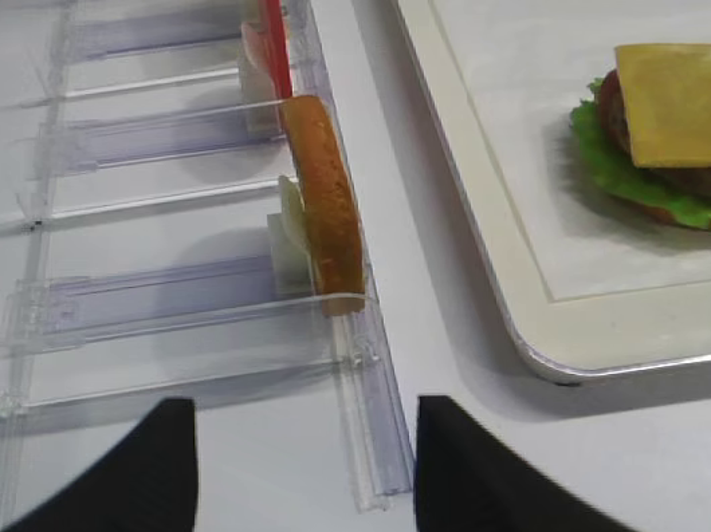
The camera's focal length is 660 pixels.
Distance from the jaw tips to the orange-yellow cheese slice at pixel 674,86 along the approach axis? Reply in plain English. Along the gripper's pointing direction, the orange-yellow cheese slice at pixel 674,86 lies ahead of the fingertips by 24.4 centimetres.
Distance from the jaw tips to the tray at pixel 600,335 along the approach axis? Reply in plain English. Along the gripper's pointing direction, the tray at pixel 600,335 lies ahead of the fingertips by 17.6 centimetres.
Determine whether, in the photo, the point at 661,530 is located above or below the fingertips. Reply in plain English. In the photo, the point at 661,530 is below the fingertips.
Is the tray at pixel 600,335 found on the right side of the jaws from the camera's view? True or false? True
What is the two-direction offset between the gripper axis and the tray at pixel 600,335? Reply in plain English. The sideways and vertical offset from the gripper's axis to the tray at pixel 600,335 is 14.0 centimetres right and 6.2 centimetres down.
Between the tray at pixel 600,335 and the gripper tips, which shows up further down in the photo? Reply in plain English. The gripper tips are further down in the photo.
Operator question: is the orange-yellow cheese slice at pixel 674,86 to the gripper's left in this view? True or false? False
